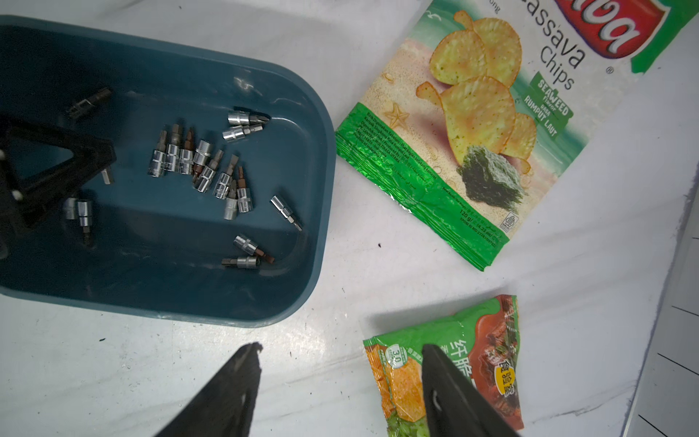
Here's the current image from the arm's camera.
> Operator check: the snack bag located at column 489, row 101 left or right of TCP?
right
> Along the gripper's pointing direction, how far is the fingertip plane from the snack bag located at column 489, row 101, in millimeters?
164
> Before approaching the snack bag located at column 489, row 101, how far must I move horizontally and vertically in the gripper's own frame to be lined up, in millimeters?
right: 122, up: 79
